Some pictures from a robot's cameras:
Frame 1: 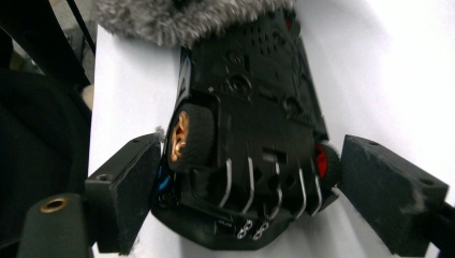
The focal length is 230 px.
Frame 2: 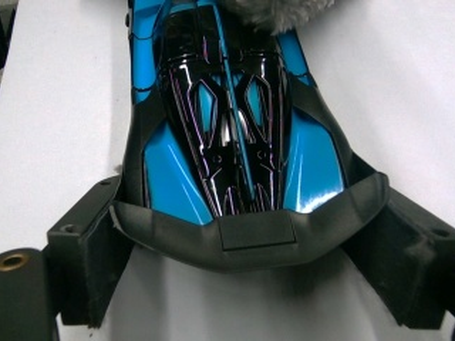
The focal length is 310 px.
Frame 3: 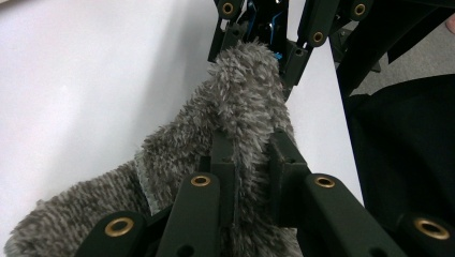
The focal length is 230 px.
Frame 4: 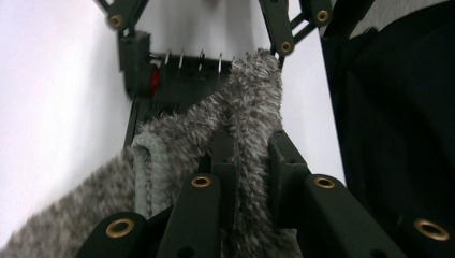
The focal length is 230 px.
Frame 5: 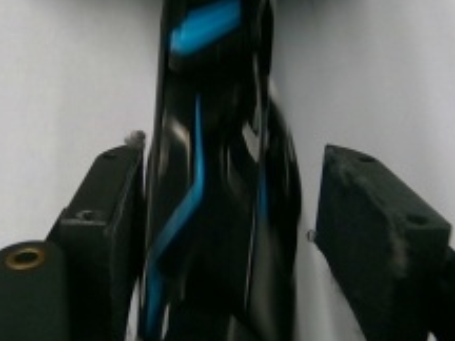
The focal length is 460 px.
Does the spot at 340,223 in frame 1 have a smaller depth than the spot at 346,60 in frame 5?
Yes.
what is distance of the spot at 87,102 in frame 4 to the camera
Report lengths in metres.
0.154 meters.
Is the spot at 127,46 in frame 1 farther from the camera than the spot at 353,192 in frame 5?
Yes.
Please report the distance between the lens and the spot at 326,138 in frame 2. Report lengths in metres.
0.085 meters.
